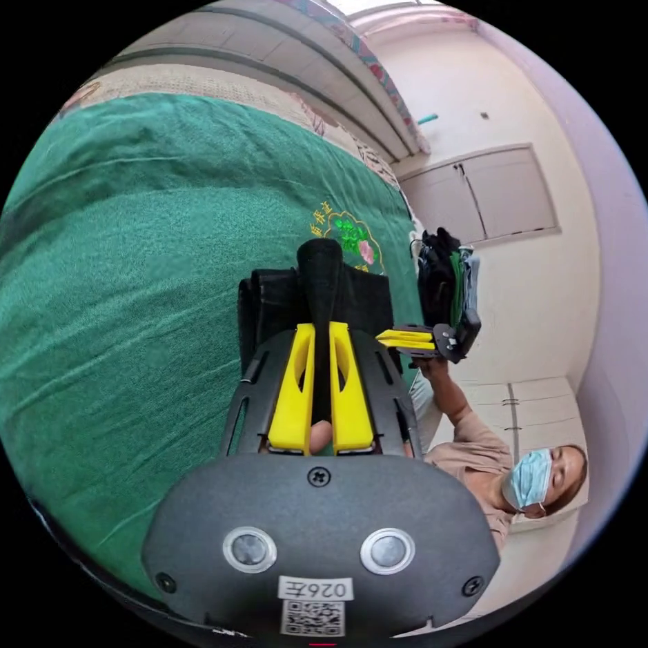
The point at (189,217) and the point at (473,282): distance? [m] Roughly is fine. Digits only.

1.25

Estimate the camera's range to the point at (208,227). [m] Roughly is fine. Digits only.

0.22

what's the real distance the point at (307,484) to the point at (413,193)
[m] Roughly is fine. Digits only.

3.49

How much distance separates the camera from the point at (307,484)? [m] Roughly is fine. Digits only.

0.04

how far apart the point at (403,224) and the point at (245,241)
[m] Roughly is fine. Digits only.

1.03

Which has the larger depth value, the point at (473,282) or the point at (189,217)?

point at (473,282)

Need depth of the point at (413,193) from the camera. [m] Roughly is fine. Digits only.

2.46

